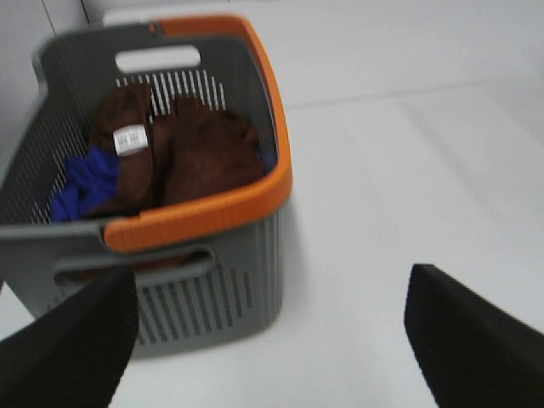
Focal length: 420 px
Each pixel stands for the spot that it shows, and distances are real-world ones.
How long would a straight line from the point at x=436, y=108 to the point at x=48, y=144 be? ~61.5 centimetres
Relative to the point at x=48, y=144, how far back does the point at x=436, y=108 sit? ~25.9 centimetres
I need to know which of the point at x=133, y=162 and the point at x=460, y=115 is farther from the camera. the point at x=460, y=115
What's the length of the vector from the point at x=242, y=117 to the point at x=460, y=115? ~38.7 centimetres
